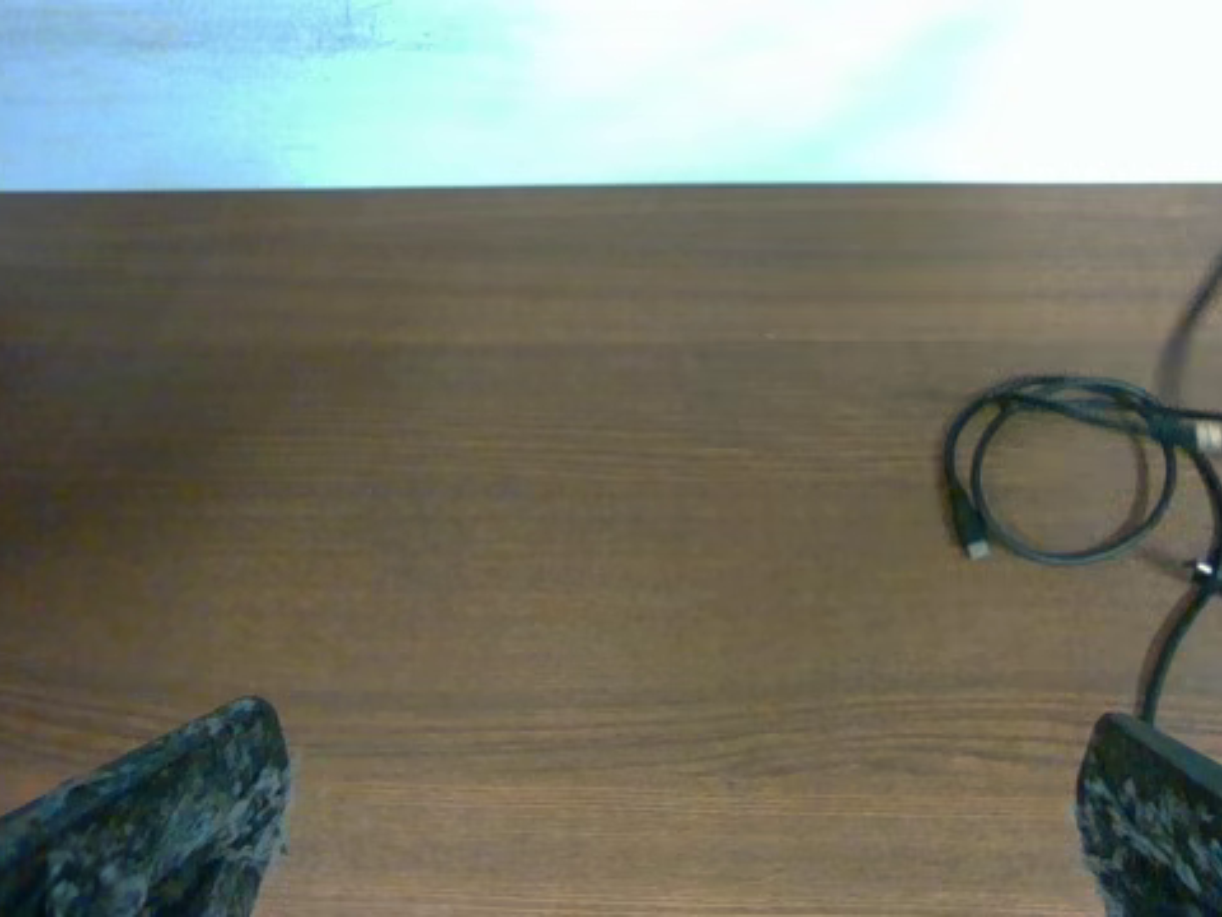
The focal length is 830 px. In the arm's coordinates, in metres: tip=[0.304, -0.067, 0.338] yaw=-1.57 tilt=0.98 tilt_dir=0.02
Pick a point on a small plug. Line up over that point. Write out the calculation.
Small plug: at (966, 518)
Going straight down, the gripper lands at: (713, 892)
Gap right in the picture ≈ 0.149 m
Gap up in the picture ≈ 0.196 m
Picture right, in the arm's axes = (cos(yaw), sin(yaw)) = (cos(-1.57), sin(-1.57)) = (0.001, -1.000)
Picture up, in the arm's axes = (-sin(yaw), cos(yaw)) = (1.000, 0.001)
Move = gap right · picture right + gap up · picture up = 0.149 · (0.001, -1.000) + 0.196 · (1.000, 0.001) = (0.196, -0.149) m
New position = tip + move = (0.304, -0.067) + (0.196, -0.149) = (0.500, -0.216) m
Distance to move = √(0.196² + (-0.149)²) = 0.246 m
Already lined up (within 0.02 m)? 0.246 ≥ 0.02, so no
